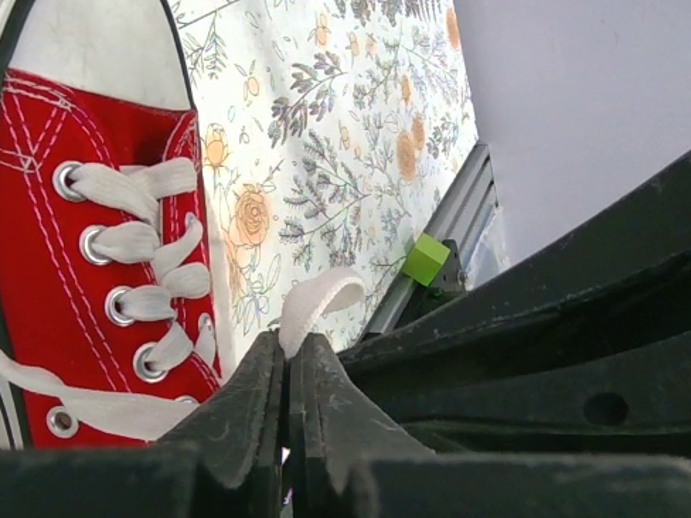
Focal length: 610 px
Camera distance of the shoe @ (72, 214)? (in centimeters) 14 centimeters
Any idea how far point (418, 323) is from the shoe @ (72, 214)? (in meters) 0.09 meters
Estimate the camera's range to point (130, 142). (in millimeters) 169 millimeters
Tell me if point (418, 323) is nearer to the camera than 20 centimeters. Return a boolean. true
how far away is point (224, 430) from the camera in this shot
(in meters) 0.08 meters
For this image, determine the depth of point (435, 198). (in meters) 0.55 meters
